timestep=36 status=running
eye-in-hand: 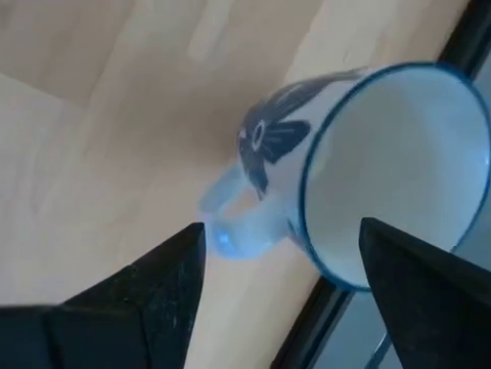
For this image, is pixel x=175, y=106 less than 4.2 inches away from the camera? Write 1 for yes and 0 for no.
0
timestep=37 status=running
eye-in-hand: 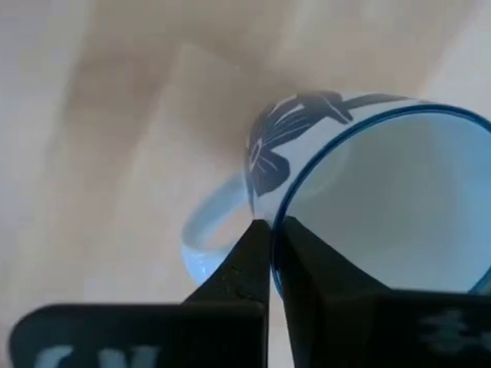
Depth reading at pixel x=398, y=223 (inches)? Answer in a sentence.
It's about 5.7 inches away.
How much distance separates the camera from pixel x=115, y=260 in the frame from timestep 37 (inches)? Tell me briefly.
Roughly 8.5 inches from the viewpoint.
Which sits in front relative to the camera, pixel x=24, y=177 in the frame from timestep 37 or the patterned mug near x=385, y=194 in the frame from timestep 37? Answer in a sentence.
The nearer one is the patterned mug near x=385, y=194 in the frame from timestep 37.
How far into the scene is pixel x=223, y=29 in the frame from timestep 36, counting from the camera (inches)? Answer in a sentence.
The depth is 7.2 inches.
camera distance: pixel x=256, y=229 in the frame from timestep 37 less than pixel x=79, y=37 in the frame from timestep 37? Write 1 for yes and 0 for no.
1
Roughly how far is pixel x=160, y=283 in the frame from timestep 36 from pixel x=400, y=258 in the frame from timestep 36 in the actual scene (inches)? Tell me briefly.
Approximately 2.2 inches.
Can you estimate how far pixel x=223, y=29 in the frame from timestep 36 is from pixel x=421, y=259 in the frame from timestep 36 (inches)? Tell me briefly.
Somewhere around 6.3 inches.
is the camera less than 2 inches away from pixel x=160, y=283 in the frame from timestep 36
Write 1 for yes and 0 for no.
0
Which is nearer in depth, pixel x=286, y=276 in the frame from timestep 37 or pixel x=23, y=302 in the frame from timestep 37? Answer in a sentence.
I'd say pixel x=286, y=276 in the frame from timestep 37.
